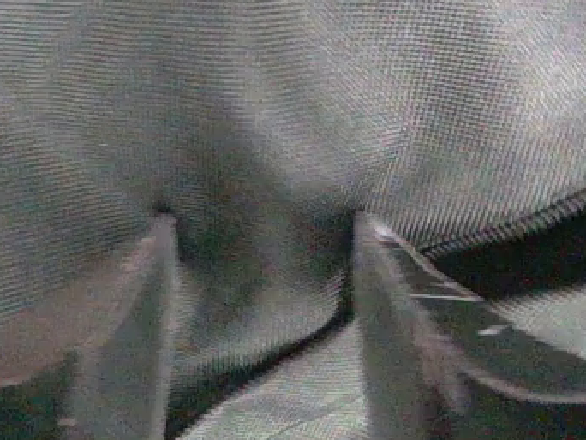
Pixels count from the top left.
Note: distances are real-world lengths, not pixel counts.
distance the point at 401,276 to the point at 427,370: 3.0 cm
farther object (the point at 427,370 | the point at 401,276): The point at 401,276
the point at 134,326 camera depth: 9.9 cm
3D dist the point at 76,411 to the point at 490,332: 5.0 cm
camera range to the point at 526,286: 14.6 cm
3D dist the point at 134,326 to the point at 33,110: 4.7 cm
